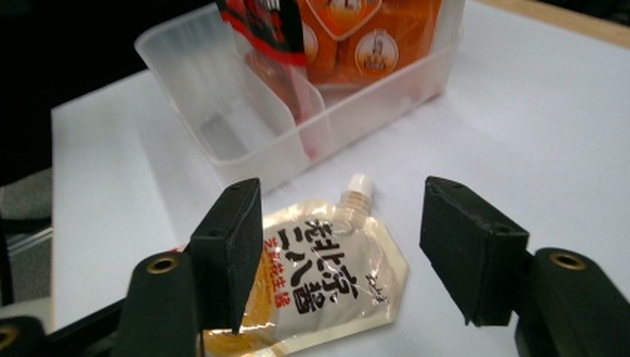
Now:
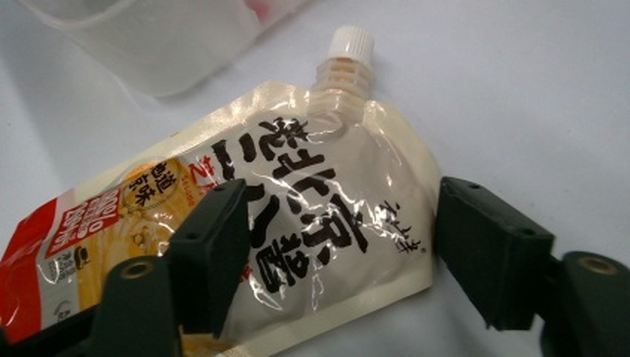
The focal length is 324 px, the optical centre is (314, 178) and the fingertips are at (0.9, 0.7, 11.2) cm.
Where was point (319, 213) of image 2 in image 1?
[333, 273]
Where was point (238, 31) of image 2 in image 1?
[296, 163]
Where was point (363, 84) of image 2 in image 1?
[365, 207]
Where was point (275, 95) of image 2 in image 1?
[315, 206]
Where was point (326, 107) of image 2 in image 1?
[343, 218]
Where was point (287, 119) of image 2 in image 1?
[321, 221]
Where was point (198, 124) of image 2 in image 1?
[268, 216]
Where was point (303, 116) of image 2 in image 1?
[330, 220]
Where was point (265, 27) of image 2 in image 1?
[312, 162]
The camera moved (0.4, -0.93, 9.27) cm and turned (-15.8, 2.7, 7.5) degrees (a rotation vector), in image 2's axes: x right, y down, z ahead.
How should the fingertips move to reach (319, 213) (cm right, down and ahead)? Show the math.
In image 1: (333, 273)
Lens distortion: small
Corrected for the turn = (333, 273) rotated by (15.8, -2.7, -7.5) degrees = (323, 179)
Disparity in y = 179 − 213 = -34 px
Pixels from centre = 179 − 178 = 1 px
Depth = (focal length × move down − pixels from centre × move ahead) ÷ disparity = (324 × (-0.93) − 1 × 9.27) ÷ (-34) = (-301.32 − 9.27) ÷ (-34) = -310.59 ÷ (-34) = 9.1 cm
Right of the camera = (x − centre x) × depth ÷ focal length = (319 − 314) × 9.1 ÷ 324 = 0.1 cm
Down from the camera = (y − centre y) × depth ÷ focal length = (213 − 178) × 9.1 ÷ 324 = 1.0 cm
From the fingertips = (right, down, depth) − fingertips = (0.1, 1.0, 9.1) − (0.9, 0.7, 11.2) = (-0.8, 0.3, -2.1) cm
Would closing now pinch that exact spot? yes
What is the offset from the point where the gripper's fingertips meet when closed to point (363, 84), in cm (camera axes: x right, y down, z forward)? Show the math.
In image 1: (365, 207)
Lens distortion: small
Corrected for the turn = (365, 207) rotated by (15.8, -2.7, -7.5) degrees = (348, 111)
Disparity in y = 111 − 84 = 27 px
Pixels from centre = 111 − 178 = -67 px
Depth = (focal length × move down − pixels from centre × move ahead) ÷ disparity = (324 × (-0.93) − (-67) × 9.27) ÷ 27 = (-301.32 − (-621.09)) ÷ 27 = 319.77 ÷ 27 = 11.8 cm
Right of the camera = (x − centre x) × depth ÷ focal length = (363 − 314) × 11.8 ÷ 324 = 1.8 cm
Down from the camera = (y − centre y) × depth ÷ focal length = (84 − 178) × 11.8 ÷ 324 = -3.4 cm
From the fingertips = (right, down, depth) − fingertips = (1.8, -3.4, 11.8) − (0.9, 0.7, 11.2) = (0.9, -4.1, 0.6) cm
Would closing now pinch that exact spot? no
